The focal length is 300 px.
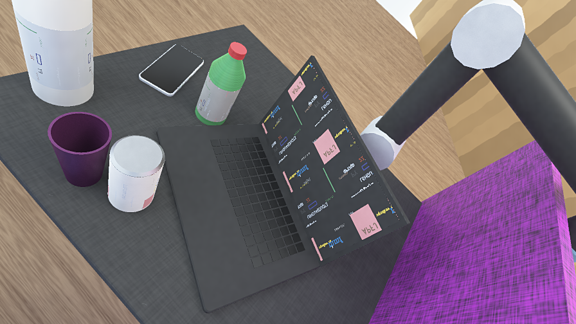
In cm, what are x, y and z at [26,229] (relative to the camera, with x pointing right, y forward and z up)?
(-91.8, 104.6, -23.6)

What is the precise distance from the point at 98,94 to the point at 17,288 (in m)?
0.845

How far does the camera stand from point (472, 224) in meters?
0.559

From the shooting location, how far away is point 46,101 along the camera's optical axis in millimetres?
496

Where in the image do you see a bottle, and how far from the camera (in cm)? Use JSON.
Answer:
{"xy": [222, 86], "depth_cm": 54.7}

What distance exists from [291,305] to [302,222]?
6.03 inches

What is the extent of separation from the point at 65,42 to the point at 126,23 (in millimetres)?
1659

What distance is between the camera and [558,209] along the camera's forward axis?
16.80 inches

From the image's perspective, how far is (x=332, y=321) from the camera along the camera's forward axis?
1.731 feet

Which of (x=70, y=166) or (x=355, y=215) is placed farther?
(x=355, y=215)

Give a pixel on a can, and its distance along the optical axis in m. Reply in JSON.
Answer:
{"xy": [134, 172], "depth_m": 0.379}

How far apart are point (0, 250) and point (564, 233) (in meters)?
1.457

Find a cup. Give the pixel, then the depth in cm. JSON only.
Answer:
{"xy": [80, 139], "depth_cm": 43.7}

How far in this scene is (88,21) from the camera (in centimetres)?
42.3

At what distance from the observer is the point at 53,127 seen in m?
0.378

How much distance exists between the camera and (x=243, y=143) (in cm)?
63.2

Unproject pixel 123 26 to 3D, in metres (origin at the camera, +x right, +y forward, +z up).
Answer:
(-0.977, 1.763, 0.806)

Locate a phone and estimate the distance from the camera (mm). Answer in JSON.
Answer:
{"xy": [171, 70], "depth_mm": 654}

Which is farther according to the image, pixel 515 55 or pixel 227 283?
pixel 227 283

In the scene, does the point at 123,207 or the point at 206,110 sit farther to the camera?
the point at 206,110

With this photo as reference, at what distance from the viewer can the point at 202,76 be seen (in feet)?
2.300
